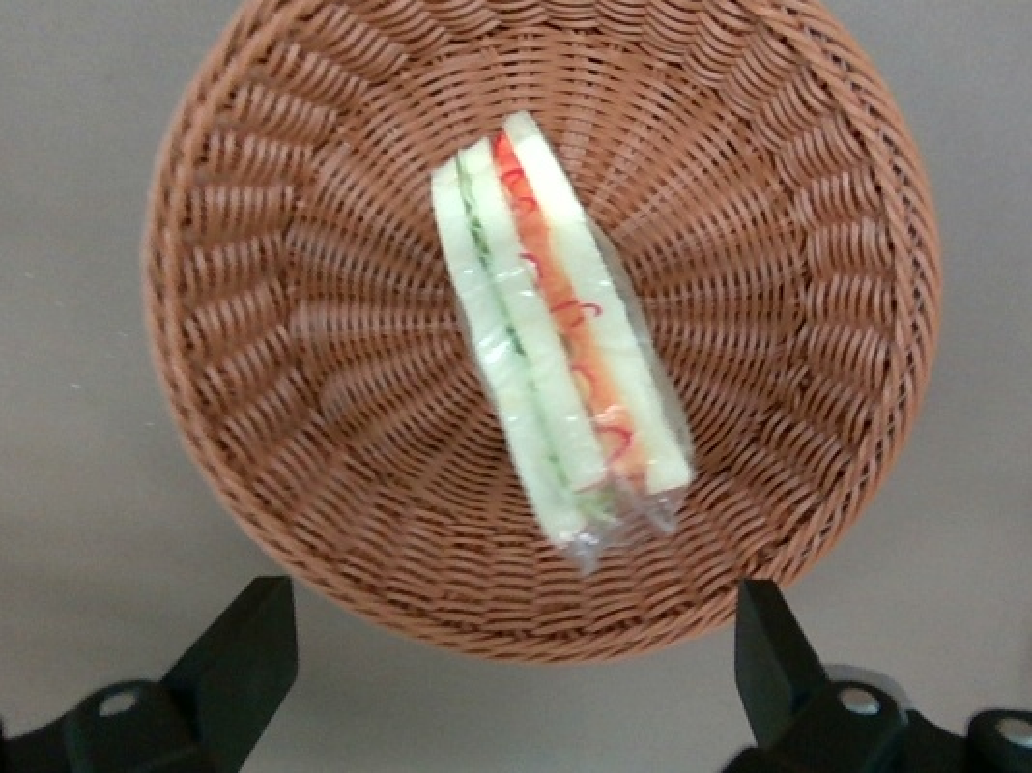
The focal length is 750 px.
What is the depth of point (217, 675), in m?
0.116
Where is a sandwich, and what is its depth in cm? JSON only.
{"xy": [563, 339], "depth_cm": 23.2}
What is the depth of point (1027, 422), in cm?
34.1
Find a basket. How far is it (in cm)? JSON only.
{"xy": [265, 109], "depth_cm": 26.9}
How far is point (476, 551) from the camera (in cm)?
34.2
